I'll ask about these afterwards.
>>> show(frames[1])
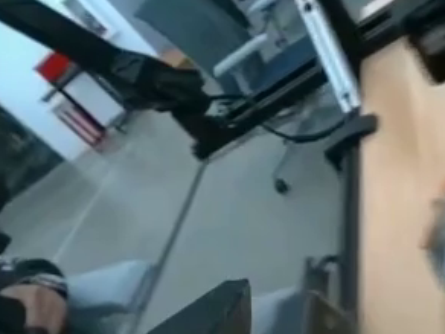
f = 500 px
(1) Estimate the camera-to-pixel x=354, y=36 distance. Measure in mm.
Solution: Its depth is about 600 millimetres.
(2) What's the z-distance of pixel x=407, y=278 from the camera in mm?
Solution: Maybe 298 millimetres.
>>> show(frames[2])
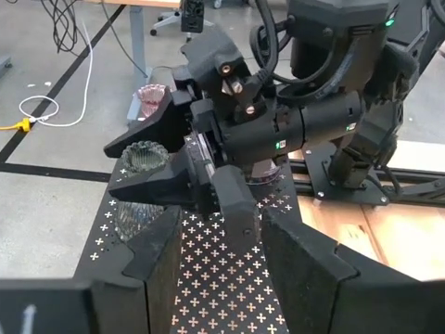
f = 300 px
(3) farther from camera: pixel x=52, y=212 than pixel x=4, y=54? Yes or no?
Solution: no
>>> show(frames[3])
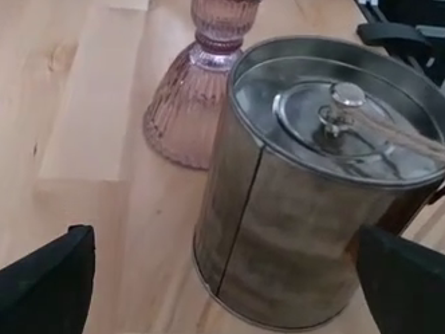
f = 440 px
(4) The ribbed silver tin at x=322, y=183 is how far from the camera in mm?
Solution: The depth is 123 millimetres.
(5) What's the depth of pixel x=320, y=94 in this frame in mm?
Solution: Around 147 millimetres.
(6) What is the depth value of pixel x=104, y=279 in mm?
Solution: Close to 180 millimetres.
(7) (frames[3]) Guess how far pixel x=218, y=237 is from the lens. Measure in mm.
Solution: The depth is 165 millimetres.
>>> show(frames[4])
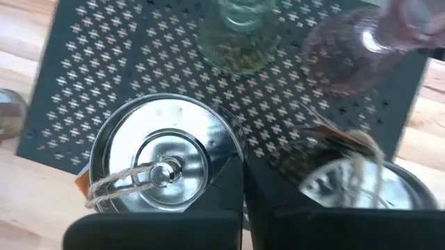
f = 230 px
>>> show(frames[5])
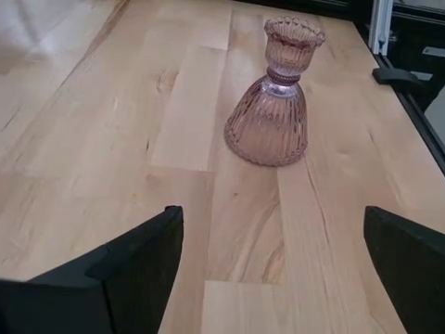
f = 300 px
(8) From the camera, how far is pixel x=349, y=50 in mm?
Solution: Approximately 392 millimetres.
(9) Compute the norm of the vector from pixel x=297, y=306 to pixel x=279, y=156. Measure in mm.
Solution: Approximately 108 millimetres.
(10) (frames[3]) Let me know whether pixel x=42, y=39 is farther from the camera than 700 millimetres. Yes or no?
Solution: no
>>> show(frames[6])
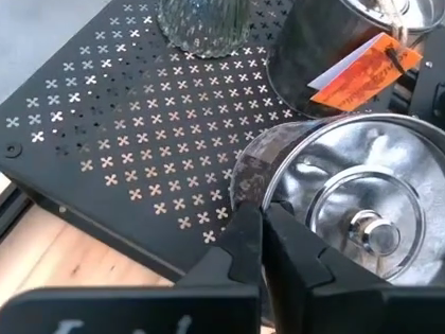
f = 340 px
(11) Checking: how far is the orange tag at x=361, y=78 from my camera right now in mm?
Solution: About 192 millimetres.
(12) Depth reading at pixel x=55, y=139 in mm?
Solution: About 193 millimetres from the camera.
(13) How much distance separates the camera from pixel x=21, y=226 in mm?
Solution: Somewhere near 299 millimetres.
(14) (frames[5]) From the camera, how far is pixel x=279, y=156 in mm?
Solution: Around 227 millimetres.
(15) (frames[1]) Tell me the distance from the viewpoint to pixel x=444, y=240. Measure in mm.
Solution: About 183 millimetres.
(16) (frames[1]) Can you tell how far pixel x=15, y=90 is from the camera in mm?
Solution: Depth: 5793 millimetres.
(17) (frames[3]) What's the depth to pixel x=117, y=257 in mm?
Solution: Pixel x=117, y=257 sits about 188 millimetres away.
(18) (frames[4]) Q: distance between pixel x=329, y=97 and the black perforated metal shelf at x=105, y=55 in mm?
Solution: Just about 196 millimetres.
